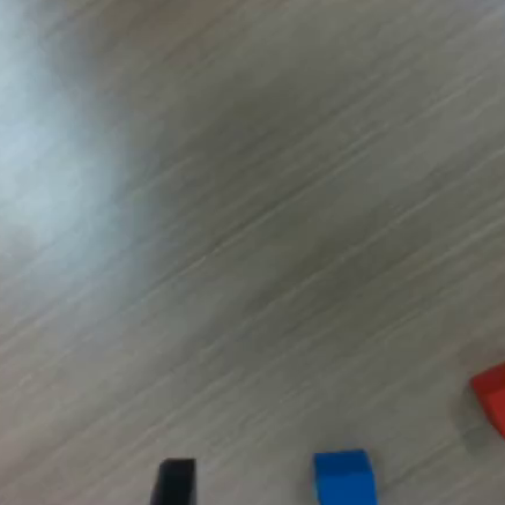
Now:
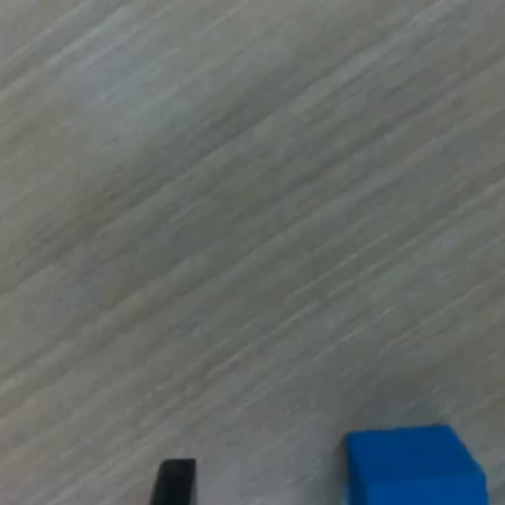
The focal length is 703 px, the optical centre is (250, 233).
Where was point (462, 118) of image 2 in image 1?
[362, 302]
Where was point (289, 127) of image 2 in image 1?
[280, 307]
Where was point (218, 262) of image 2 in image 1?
[248, 371]
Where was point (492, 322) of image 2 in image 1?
[382, 399]
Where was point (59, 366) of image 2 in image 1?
[172, 422]
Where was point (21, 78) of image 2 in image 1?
[157, 287]
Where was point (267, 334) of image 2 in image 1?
[272, 405]
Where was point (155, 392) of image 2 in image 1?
[218, 434]
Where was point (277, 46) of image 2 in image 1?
[274, 271]
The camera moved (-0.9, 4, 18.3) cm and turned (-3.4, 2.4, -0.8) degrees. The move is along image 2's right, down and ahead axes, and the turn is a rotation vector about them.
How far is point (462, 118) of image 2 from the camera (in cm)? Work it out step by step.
Match in image 1: (362, 302)
Lens distortion: small
With the camera's turn undone = (362, 302) rotated by (3.4, -2.4, 0.8) degrees = (331, 261)
Disparity in y = 261 - 118 = 143 px
Pixels from centre = 261 - 233 = 28 px
Depth = (focal length * move down - pixels from centre * move ahead) / disparity = (703 * 4 - 28 * 18.3) / 143 = (2812 - 512.4) / 143 = 2299.6 / 143 = 16.1 cm
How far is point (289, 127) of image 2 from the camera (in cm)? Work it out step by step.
Match in image 1: (280, 307)
Lens distortion: small
With the camera's turn undone = (280, 307) rotated by (3.4, -2.4, 0.8) degrees = (250, 265)
Disparity in y = 265 - 127 = 138 px
Pixels from centre = 265 - 233 = 32 px
Depth = (focal length * move down - pixels from centre * move ahead) / disparity = (703 * 4 - 32 * 18.3) / 138 = (2812 - 585.6) / 138 = 2226.4 / 138 = 16.1 cm
